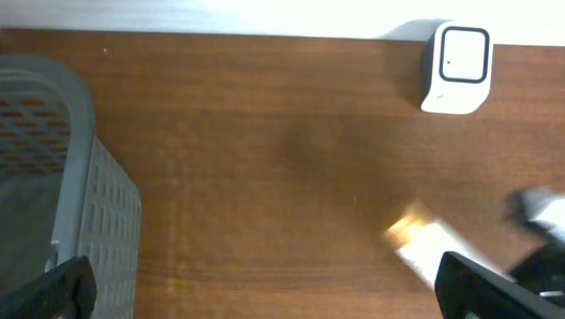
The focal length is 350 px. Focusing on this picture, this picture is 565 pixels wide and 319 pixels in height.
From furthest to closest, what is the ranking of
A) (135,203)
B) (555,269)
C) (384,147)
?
(384,147) > (135,203) > (555,269)

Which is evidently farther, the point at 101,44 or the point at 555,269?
the point at 101,44

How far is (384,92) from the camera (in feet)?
1.981

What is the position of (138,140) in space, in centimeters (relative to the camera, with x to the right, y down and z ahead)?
(-23.7, -3.2, 56.3)

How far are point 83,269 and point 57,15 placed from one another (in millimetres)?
668

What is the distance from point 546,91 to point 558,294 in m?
0.443

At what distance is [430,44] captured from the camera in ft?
1.864

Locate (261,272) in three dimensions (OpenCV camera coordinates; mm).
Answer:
(-32, 164, 511)

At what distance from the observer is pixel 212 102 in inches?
23.11

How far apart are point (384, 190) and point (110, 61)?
20.44 inches

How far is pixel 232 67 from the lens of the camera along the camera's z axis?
1.997 ft

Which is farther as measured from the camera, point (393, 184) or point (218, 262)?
point (393, 184)

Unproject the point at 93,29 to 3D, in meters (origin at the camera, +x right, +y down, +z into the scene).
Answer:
(-0.350, -0.241, 0.622)

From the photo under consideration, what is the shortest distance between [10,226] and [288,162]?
0.429 metres

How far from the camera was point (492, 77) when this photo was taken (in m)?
0.621

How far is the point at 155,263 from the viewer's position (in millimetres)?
508

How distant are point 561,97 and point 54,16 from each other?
0.900m

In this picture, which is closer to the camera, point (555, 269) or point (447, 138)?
point (555, 269)

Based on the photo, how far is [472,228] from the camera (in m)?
0.541

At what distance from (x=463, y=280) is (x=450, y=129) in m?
0.566

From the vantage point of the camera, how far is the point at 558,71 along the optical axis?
63.0 centimetres

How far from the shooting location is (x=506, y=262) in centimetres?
52.8

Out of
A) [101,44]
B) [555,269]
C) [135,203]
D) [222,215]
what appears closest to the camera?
[555,269]
